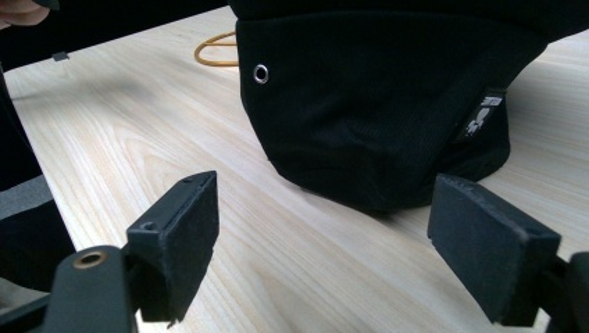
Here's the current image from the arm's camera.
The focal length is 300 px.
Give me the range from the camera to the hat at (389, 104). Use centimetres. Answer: 14 cm.
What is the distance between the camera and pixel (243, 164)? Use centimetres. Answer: 23 cm.
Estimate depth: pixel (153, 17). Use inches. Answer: 45 in.
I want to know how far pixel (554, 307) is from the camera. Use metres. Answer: 0.06 m.
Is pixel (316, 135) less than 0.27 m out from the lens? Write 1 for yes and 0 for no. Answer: 1
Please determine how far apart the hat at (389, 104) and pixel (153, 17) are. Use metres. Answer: 1.29 m.
